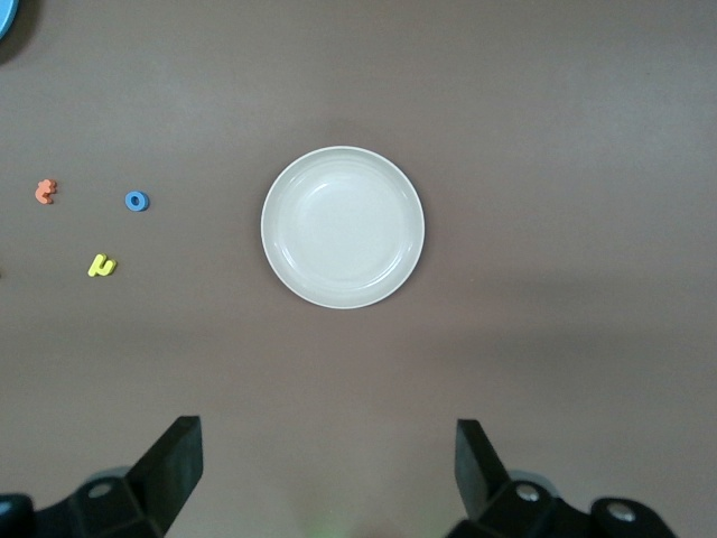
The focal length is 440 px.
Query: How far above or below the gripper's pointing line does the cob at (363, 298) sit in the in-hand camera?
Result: Can't see any cob.
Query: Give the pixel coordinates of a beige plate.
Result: (343, 228)
